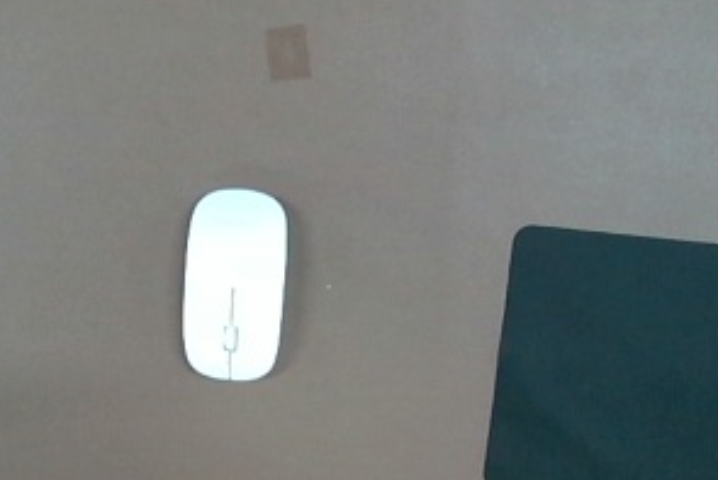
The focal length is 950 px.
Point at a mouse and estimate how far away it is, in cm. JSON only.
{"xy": [237, 235], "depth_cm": 55.0}
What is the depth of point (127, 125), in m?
0.55
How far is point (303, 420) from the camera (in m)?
0.58
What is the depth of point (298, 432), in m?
0.58
